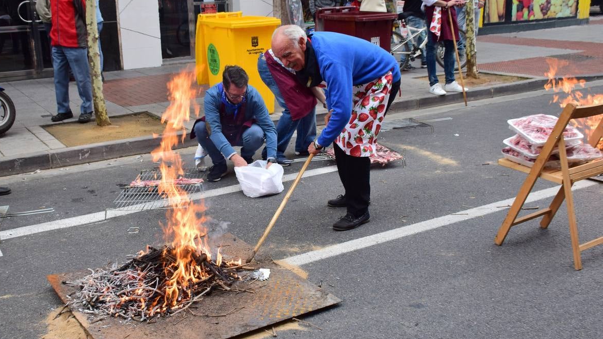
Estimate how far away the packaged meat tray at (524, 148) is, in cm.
426.6
